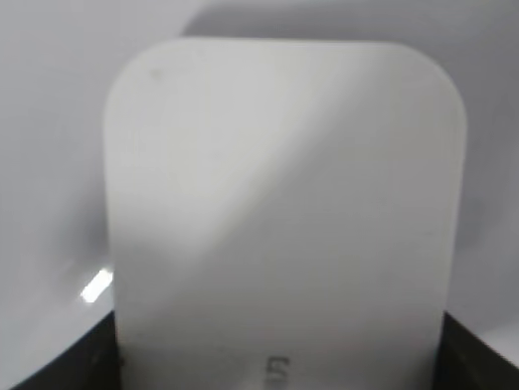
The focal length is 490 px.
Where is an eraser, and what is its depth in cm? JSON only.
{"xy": [284, 200], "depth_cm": 8.4}
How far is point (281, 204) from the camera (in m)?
0.084
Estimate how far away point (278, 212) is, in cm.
8.4
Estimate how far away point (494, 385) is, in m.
0.079
